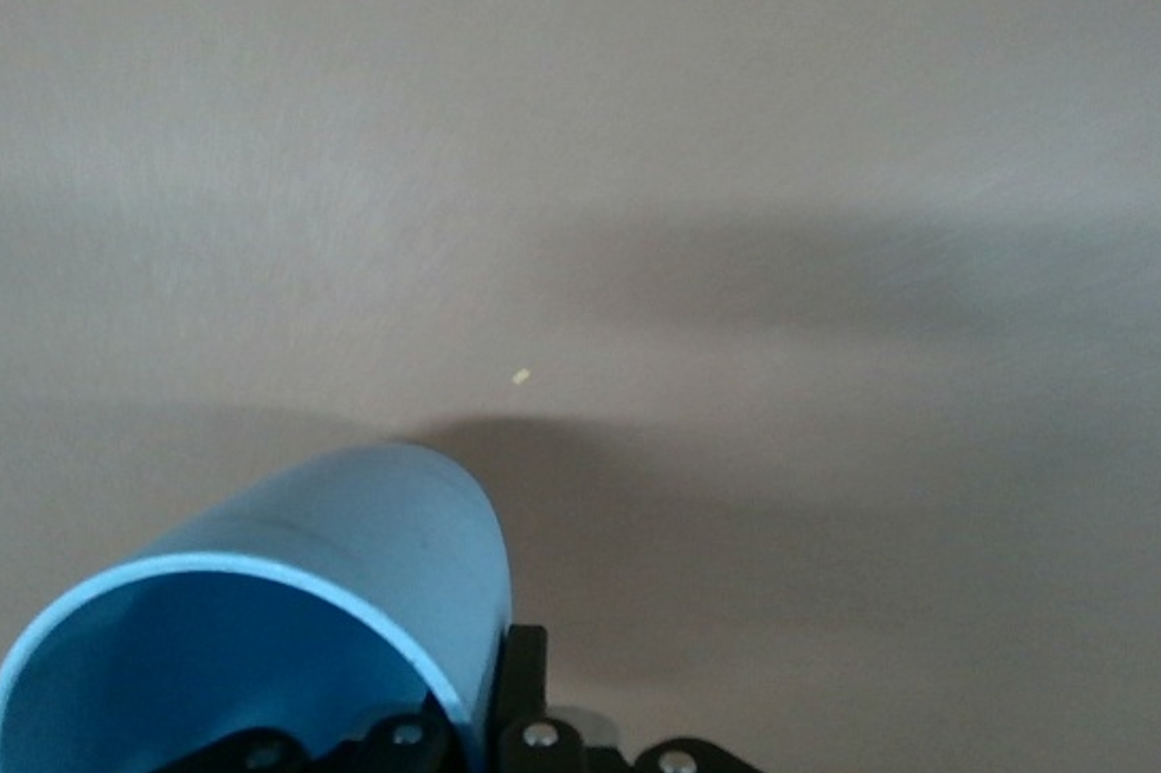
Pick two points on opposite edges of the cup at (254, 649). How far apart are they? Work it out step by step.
Physical size ≈ 7.0 cm
Endpoints: (29, 624), (492, 677)
Size in the image = √((492 − 29)² + (677 − 624)²) = 466 px
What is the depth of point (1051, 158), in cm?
22.0
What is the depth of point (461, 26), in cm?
22.2
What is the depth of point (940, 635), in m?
0.25
